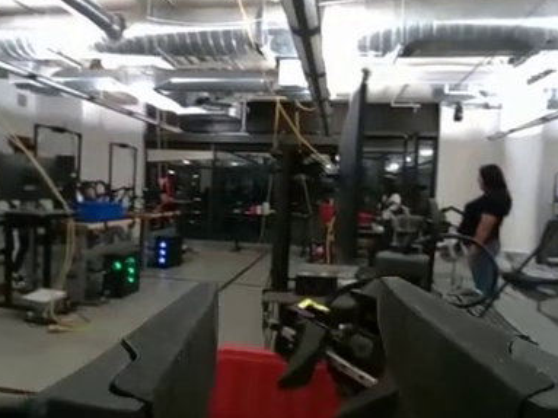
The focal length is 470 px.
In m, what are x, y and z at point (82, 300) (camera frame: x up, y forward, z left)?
(-0.837, 4.183, 1.796)

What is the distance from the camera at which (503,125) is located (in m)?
5.553

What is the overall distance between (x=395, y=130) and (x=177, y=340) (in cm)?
591.0

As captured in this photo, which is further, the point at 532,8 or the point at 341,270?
the point at 532,8

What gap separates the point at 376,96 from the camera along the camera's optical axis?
226.61 inches

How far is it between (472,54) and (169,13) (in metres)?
2.808

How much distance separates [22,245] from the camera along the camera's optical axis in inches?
161.23

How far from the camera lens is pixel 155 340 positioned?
2.84 inches

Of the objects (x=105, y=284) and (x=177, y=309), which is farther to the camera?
(x=105, y=284)

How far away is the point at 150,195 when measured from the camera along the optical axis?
591.5cm

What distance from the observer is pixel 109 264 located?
466.9 centimetres

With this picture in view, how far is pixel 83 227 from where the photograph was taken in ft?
14.160

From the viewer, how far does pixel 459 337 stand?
0.075 metres

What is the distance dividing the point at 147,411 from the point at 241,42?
4.799 metres

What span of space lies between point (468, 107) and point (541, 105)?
29.20 inches

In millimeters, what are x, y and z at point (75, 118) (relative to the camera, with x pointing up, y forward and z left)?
(1101, 5596, 2490)

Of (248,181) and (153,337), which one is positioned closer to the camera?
(153,337)
